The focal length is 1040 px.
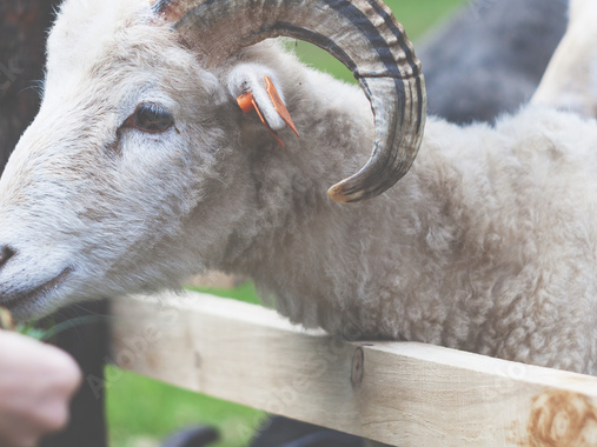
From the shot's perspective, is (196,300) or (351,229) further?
(196,300)

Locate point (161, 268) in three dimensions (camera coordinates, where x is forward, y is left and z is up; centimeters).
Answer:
(257, 34, -11)

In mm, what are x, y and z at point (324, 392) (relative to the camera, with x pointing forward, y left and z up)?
(2691, -64, -430)

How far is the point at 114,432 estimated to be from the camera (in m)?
5.35

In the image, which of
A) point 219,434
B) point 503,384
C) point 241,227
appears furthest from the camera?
point 219,434

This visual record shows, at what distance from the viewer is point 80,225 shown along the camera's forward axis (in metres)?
2.42

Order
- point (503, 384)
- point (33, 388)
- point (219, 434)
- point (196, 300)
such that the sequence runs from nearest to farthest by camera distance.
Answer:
point (33, 388), point (503, 384), point (196, 300), point (219, 434)

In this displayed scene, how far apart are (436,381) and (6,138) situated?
1469 mm

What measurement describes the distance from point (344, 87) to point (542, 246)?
0.66 m

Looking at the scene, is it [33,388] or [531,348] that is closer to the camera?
[33,388]

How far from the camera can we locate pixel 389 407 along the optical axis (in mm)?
2488

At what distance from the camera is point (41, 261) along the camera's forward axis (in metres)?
2.37

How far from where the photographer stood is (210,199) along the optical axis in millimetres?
2551

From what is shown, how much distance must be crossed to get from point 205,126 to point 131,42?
0.27 metres

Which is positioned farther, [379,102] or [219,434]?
[219,434]

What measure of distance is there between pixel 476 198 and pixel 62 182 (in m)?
1.04

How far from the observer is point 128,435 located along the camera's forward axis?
17.4 feet

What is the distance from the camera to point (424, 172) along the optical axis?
2.69 meters

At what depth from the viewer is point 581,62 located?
13.0 feet

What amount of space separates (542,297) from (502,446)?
0.51 meters

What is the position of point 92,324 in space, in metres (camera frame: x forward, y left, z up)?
(3.27, 0.65, -0.32)

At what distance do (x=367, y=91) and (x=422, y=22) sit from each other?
1125 centimetres

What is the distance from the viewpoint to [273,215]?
2.58m
